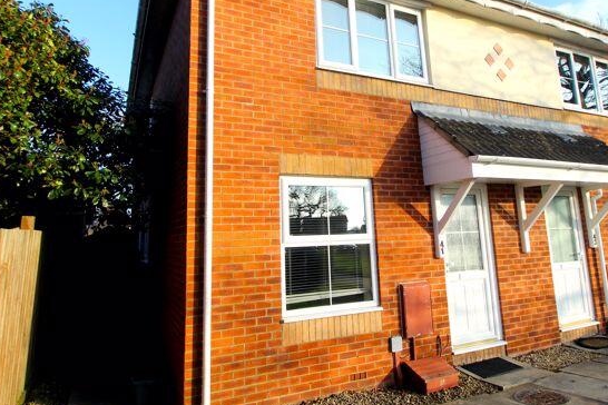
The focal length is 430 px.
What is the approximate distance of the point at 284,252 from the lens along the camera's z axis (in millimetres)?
5241

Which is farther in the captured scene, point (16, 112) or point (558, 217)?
point (558, 217)

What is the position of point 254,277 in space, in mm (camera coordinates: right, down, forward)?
(-567, 848, 5022)

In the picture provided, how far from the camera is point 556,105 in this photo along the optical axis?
8.11 metres

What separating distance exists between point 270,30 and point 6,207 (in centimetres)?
485

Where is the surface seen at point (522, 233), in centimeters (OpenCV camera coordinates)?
(356, 48, 705)

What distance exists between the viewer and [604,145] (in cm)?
807

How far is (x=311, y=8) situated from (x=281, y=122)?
1.83m

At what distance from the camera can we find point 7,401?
4.37 meters

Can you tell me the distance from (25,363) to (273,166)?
12.2 feet

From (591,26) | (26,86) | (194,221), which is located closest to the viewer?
(194,221)

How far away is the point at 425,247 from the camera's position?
6.12 meters

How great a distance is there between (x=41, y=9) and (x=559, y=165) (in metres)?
8.33

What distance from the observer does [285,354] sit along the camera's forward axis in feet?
16.7

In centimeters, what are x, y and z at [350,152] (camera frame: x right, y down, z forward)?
(62, -68, 575)

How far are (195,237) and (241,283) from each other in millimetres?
729

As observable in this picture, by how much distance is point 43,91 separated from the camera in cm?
615

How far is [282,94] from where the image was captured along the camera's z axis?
5456 mm

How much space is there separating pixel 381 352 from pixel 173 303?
270cm

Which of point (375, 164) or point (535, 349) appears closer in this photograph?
point (375, 164)

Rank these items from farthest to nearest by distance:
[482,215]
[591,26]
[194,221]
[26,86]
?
[591,26], [482,215], [26,86], [194,221]

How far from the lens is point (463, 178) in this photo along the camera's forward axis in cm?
560

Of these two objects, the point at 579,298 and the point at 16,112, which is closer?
the point at 16,112
